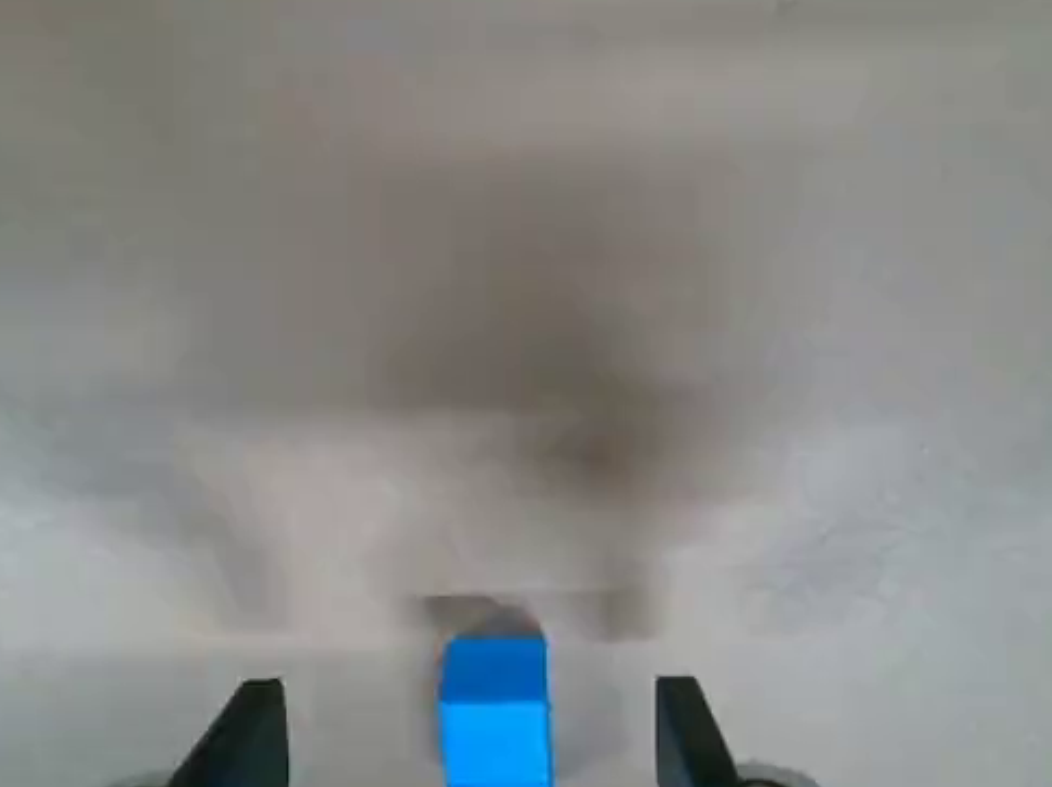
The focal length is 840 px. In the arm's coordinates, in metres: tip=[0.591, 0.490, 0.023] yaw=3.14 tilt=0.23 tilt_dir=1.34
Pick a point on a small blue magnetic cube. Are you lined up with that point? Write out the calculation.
Small blue magnetic cube: pixel (491, 746)
Where the gripper would land: (477, 698)
Error right in the image: about 0.003 m
Error up in the image: about -0.003 m
Image right, in the arm's axes = (cos(yaw), sin(yaw)) = (cos(3.14), sin(3.14)) = (-1.000, 0.002)
Image up, in the arm's axes = (-sin(yaw), cos(yaw)) = (-0.002, -1.000)
Move = error right * image right + error up * image up = 0.003 * (-1.000, 0.002) + (-0.003) * (-0.002, -1.000) = (-0.003, 0.003) m
Goal = tip + move = (0.591, 0.490) + (-0.003, 0.003) = (0.588, 0.493) m
Distance to move = sqrt((-0.003)^2 + 0.003^2) = 0.004 m
Lined up (within 0.02 m)? 0.004 < 0.02, so yes
